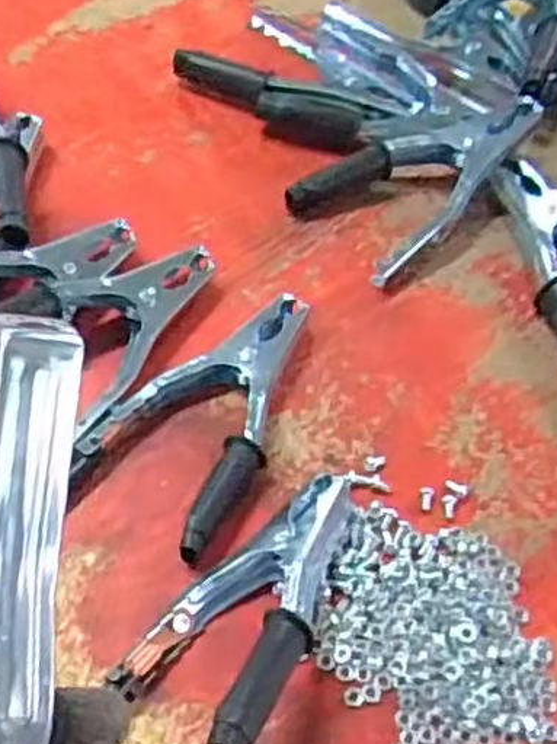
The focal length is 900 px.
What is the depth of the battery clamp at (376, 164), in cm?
50.6
